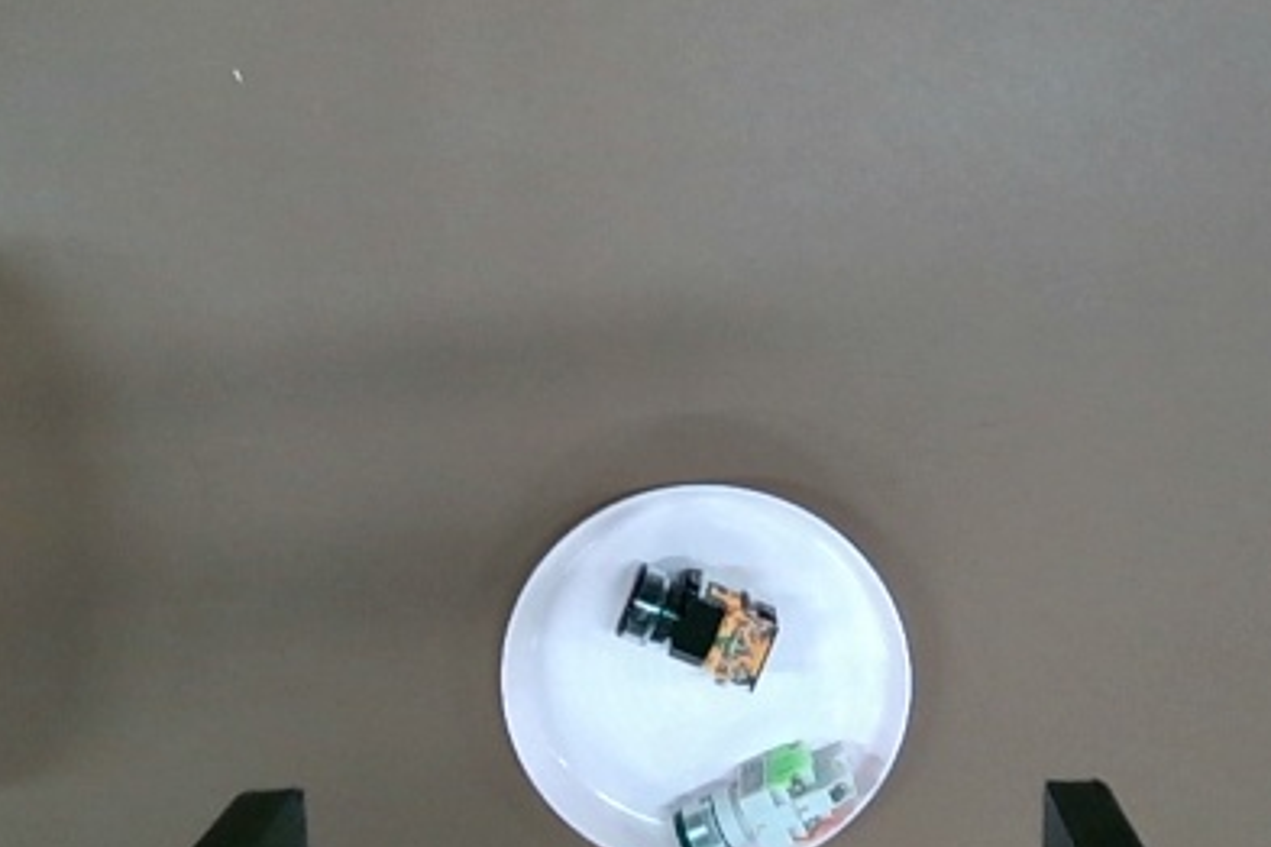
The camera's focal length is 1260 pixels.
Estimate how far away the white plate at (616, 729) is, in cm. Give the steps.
Real span ≈ 18.5 cm
Opposite edges: (502, 680), (910, 680)
Apparent span = 910 - 502 = 408 px
Depth = focal length · real span / apparent span = 1260 · 18.5 / 408 = 57.1 cm
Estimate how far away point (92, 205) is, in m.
0.55
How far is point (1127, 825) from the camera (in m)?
0.14
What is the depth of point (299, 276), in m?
0.55
